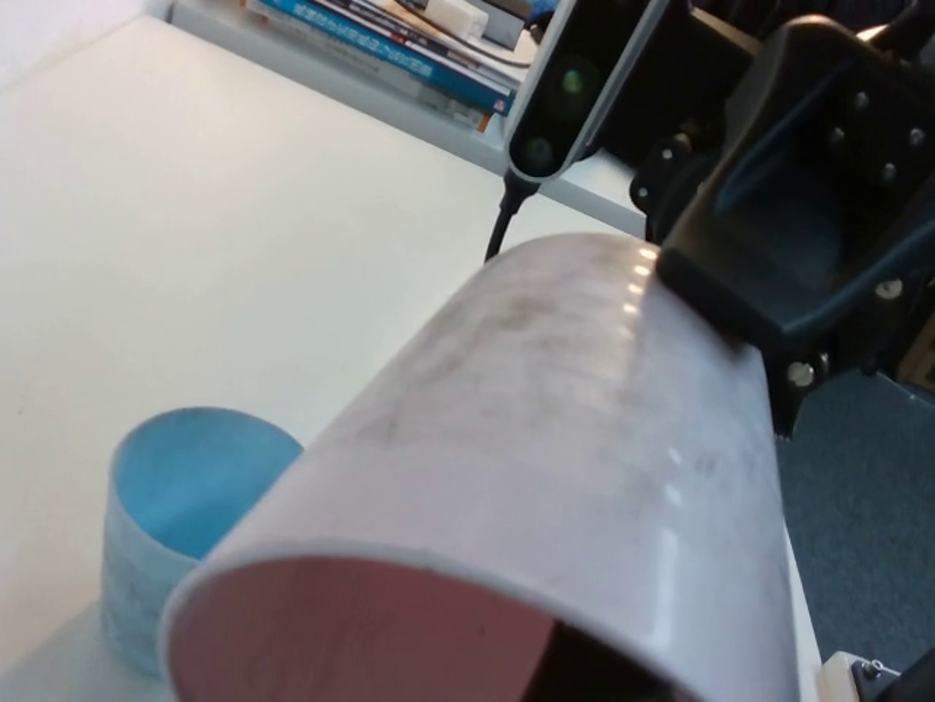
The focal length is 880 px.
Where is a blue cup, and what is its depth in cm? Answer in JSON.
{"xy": [190, 471], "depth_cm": 36.8}
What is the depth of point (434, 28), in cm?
128.9
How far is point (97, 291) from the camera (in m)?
0.571
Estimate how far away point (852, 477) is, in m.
2.281
